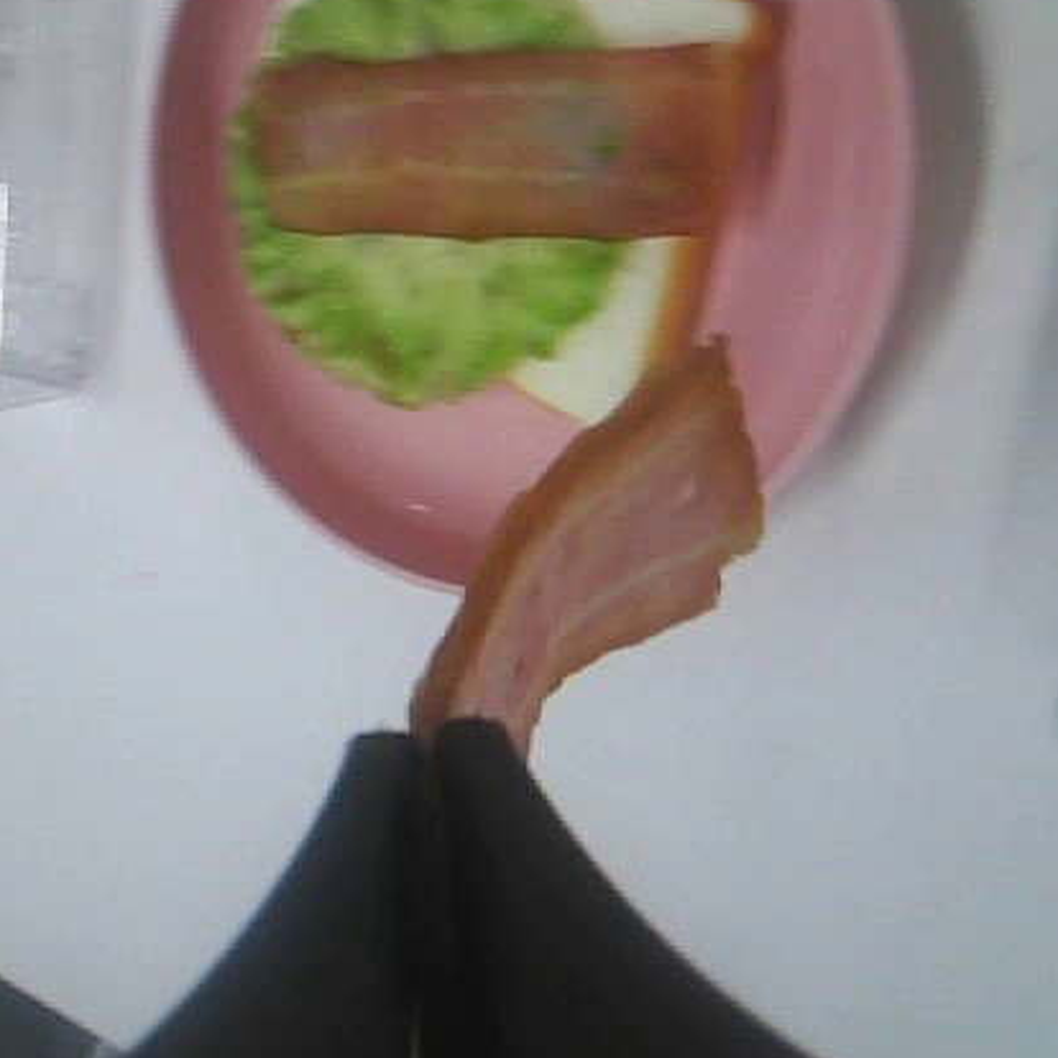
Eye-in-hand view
Does the bacon strip seen at [599, 144] have a width larger than 3 in? True or false?
False
Which lies at the greater depth: the plate or the bacon strip seen at [599, 144]?
plate
